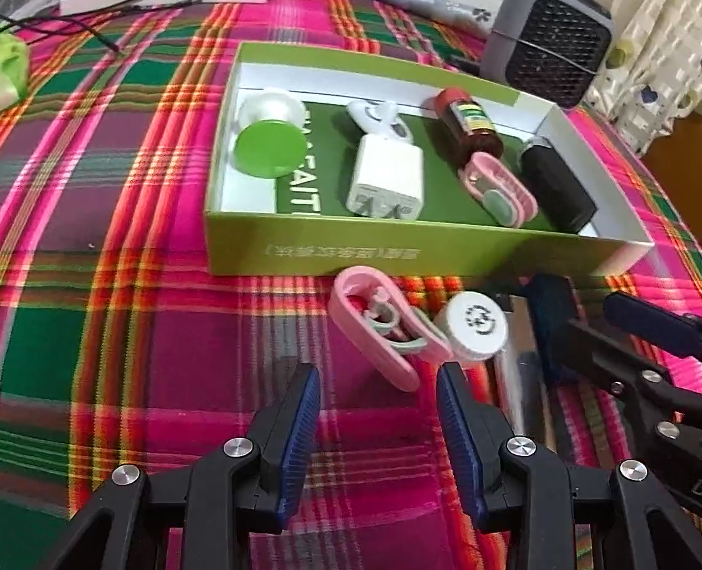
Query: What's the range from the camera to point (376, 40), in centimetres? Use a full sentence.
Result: Point (376, 40) is at a depth of 32.0 cm.
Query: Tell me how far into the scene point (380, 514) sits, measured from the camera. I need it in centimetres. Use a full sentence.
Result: The camera sees point (380, 514) at a depth of 10.9 cm.
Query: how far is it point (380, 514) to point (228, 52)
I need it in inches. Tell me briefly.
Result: Straight-line distance, point (380, 514) to point (228, 52): 11.9 in.
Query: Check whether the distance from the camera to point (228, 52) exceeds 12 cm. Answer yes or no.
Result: yes
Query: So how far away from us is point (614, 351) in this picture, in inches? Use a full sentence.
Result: From the lens, point (614, 351) is about 4.6 in away.
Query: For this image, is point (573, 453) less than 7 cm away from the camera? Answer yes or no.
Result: no
